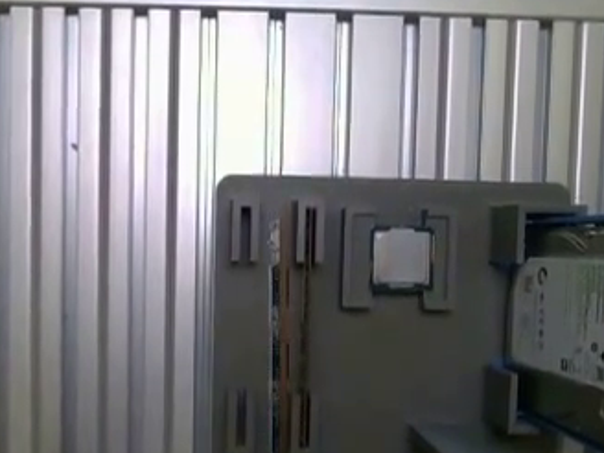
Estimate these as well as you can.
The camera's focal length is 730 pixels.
1. Would you say the point at (352, 192) lies more than 67 centimetres from where the camera is?
no
2. Tell me whether the point at (590, 406) is closer to the camera than the point at (225, 409).
yes
3. Please estimate how far the point at (89, 142) lies from the point at (352, 192). (in centimeters)
15.4 centimetres
4. So is the point at (269, 54) further from the camera than 100 centimetres, would you say?
no
5. Estimate the distance between the camera and the point at (431, 85). (in centimeters)
44.1 centimetres
6. Now find how far the point at (269, 54) is from the point at (590, 406). (in centimeters)
25.2 centimetres
